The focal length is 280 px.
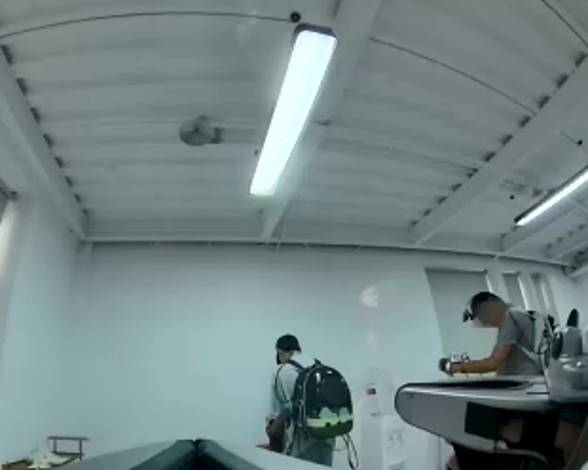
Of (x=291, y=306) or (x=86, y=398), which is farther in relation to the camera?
(x=291, y=306)

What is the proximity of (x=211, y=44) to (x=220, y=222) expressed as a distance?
2082 mm

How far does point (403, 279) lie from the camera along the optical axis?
4172mm

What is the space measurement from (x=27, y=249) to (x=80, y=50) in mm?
1561

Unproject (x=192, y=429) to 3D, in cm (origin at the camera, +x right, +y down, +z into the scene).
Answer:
(-93.2, 197.6, 235.5)

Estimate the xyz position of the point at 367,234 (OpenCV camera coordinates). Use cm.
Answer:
(99.2, -2.5, 410.5)

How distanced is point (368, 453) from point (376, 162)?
2989 millimetres

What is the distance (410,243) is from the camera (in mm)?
4238

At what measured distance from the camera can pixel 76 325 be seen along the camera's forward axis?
7.879 feet

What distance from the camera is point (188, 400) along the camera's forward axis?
2484 mm

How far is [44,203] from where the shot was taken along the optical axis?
77.24 inches

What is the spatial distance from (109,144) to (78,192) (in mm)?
792

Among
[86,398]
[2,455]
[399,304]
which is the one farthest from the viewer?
[399,304]

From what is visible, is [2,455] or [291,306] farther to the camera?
[291,306]

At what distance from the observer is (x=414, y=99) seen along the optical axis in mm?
2407

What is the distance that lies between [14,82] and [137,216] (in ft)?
6.484

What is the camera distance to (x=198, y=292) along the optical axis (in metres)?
3.097

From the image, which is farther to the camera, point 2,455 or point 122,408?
point 122,408

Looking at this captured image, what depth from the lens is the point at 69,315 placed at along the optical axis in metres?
2.365

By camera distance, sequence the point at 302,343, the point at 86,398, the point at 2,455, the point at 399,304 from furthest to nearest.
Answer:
1. the point at 399,304
2. the point at 302,343
3. the point at 86,398
4. the point at 2,455

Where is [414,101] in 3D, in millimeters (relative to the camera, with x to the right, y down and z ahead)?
(1023, -1106, 2426)

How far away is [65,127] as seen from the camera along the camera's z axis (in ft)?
5.972

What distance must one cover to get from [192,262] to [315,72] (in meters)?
2.467
